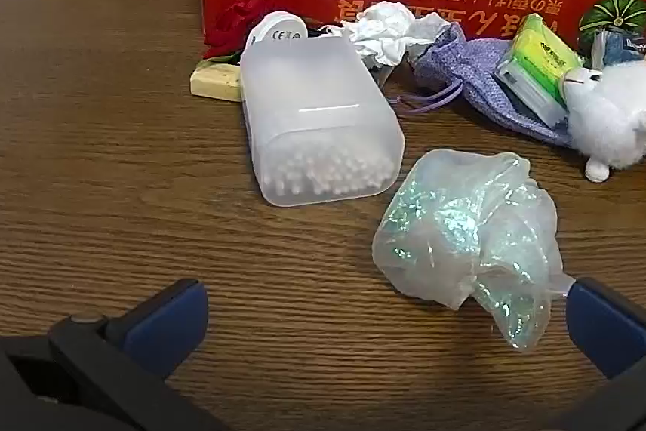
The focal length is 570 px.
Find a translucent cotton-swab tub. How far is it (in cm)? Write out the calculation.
Position in the image: (315, 122)
Edges: (248, 127), (390, 107)
Apparent span = √((390 − 248)² + (127 − 107)²) = 143 px
Real span ≈ 6.4 cm
Distance from the camera = focal length × real span / apparent span = 570 × 6.4 / 143 = 25.5 cm
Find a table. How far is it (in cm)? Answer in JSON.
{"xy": [13, 167], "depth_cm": 23.8}
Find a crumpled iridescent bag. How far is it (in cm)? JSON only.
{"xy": [469, 234], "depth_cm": 18.4}
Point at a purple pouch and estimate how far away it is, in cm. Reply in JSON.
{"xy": [466, 75], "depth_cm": 29.5}
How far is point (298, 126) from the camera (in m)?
0.231
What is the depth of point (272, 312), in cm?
20.5
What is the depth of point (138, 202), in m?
0.236
